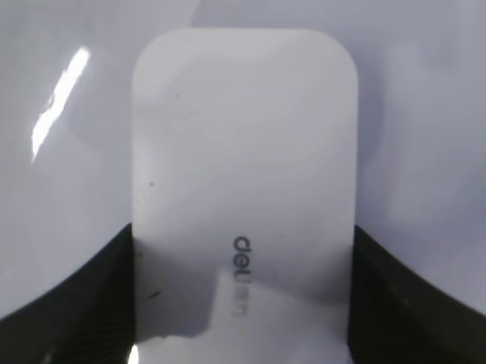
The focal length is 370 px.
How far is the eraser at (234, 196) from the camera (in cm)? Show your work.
Physical span ≈ 6.0 cm
Edge pixels: (133, 196), (355, 196)
Span in pixels = 355 - 133 = 222 px
Distance = focal length · physical span / span in pixels = 370 · 6.0 / 222 = 10.0 cm
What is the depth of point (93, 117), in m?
0.136
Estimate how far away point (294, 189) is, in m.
0.100
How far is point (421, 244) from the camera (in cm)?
13.1
